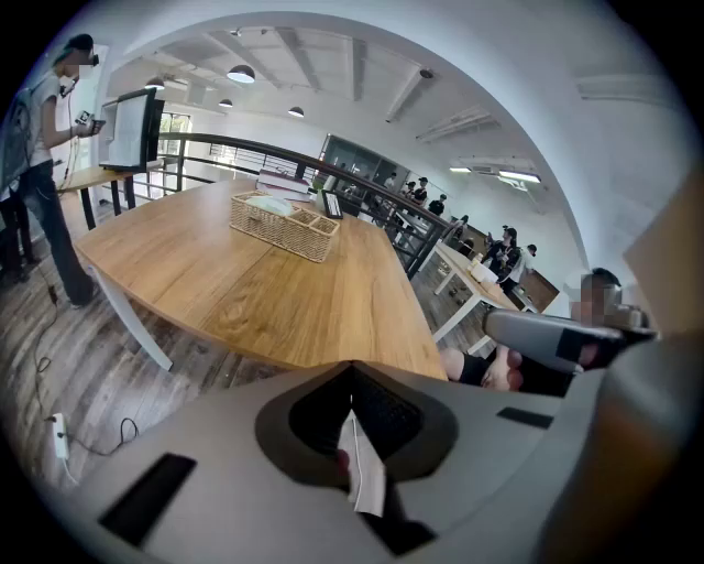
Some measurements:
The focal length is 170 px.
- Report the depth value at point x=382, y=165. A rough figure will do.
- 4.77 m
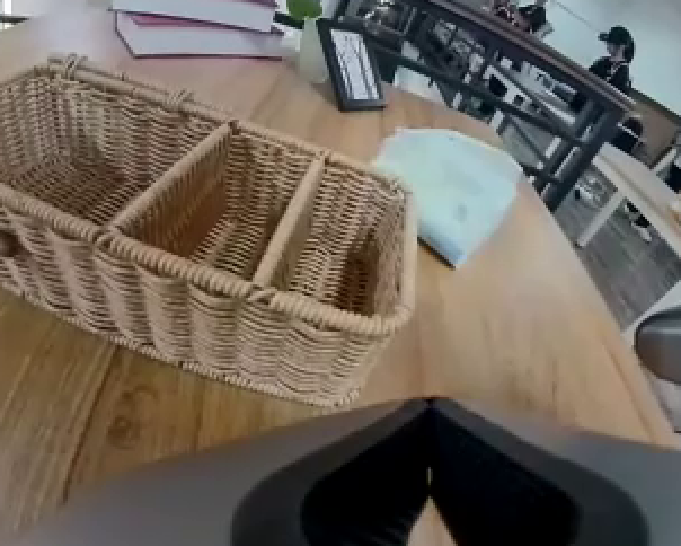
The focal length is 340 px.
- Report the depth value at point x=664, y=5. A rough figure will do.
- 2.63 m
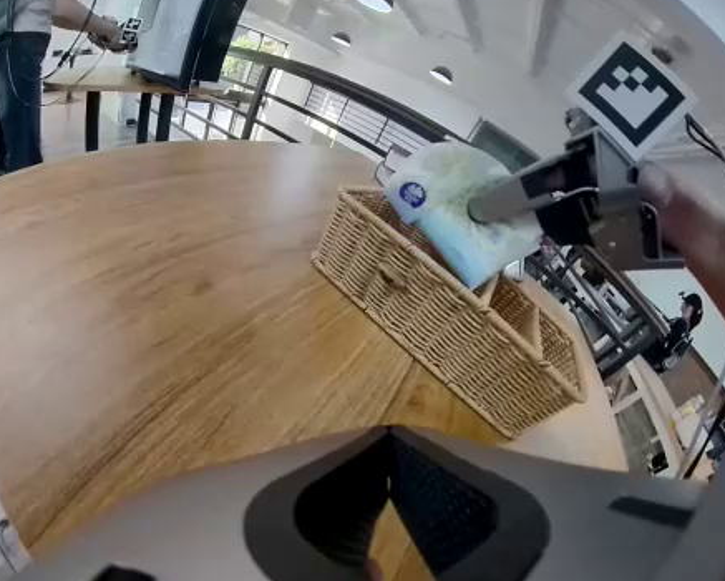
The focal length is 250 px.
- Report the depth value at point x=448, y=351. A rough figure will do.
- 0.22 m
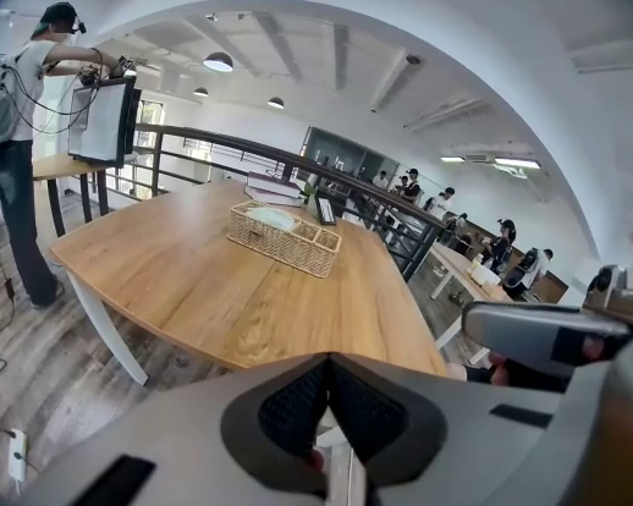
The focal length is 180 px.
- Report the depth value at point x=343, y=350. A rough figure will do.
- 0.31 m
